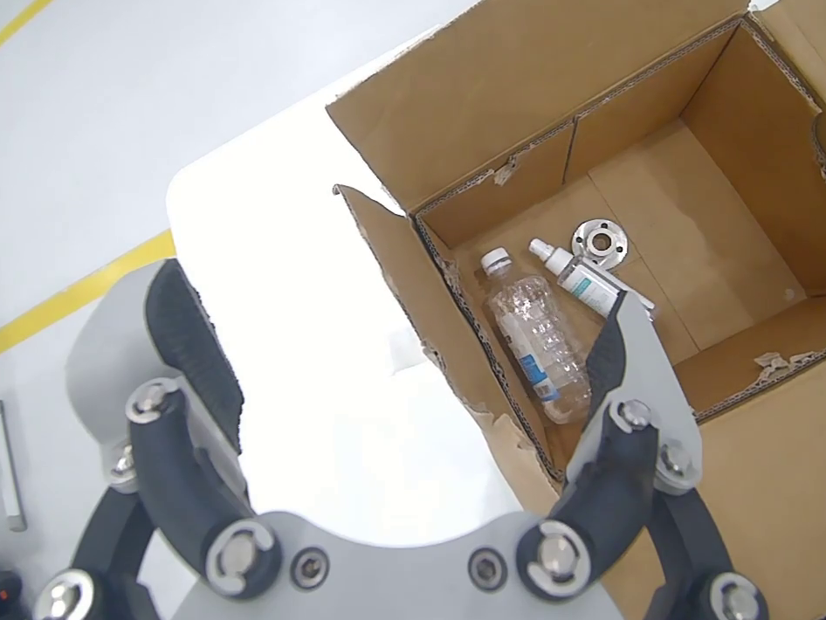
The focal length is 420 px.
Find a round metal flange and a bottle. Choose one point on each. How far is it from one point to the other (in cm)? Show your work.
Round metal flange: pixel (598, 240), depth ~ 44.8 cm
Bottle: pixel (533, 323), depth ~ 41.3 cm
Offset in the image plane ~ 11.9 cm
Depth offset = 44.8 - 41.3 = 3.5 cm
Total distance = sqrt(offset in the image plane**2 + depth offset**2) = sqrt(11.9**2 + 3.5**2) = 12.4 cm
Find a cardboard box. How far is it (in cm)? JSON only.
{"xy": [785, 169], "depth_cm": 34.4}
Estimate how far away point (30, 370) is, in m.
1.47
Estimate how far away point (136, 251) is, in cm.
140.0
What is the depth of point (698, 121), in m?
0.42
